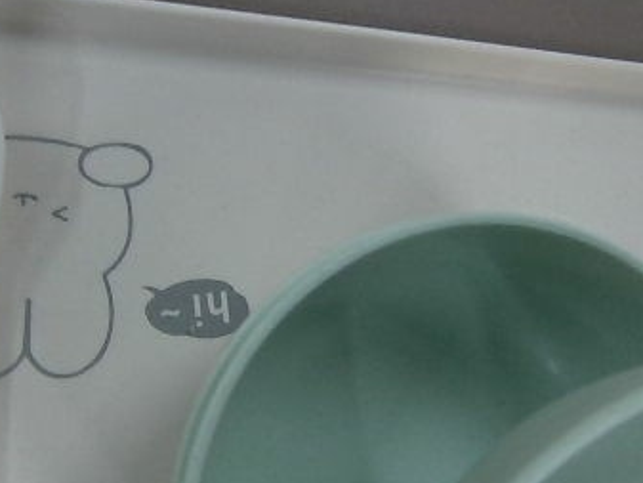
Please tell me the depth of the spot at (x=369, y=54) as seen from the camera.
25.9 centimetres.
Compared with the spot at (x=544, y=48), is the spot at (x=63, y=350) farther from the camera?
No.
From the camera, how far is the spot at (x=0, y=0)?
22.6 centimetres.
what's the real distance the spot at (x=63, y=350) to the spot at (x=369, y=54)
11.9 centimetres.
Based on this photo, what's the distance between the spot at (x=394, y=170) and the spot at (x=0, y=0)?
11.6 centimetres.
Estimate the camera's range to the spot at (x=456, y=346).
24.8 centimetres.
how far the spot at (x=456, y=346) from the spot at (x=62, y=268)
10.9 centimetres.
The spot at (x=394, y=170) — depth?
26.2 centimetres.
